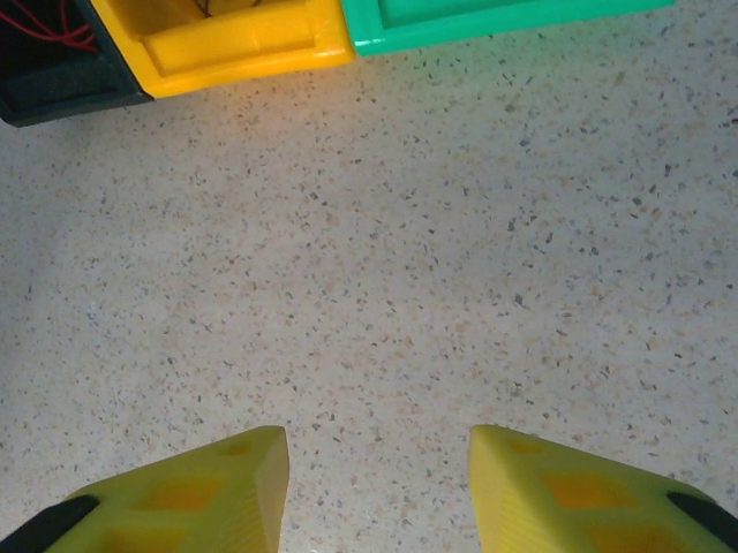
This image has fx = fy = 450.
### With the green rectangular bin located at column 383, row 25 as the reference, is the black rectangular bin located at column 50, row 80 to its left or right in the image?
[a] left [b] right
a

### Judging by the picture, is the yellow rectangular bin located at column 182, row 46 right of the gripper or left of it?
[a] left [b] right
a

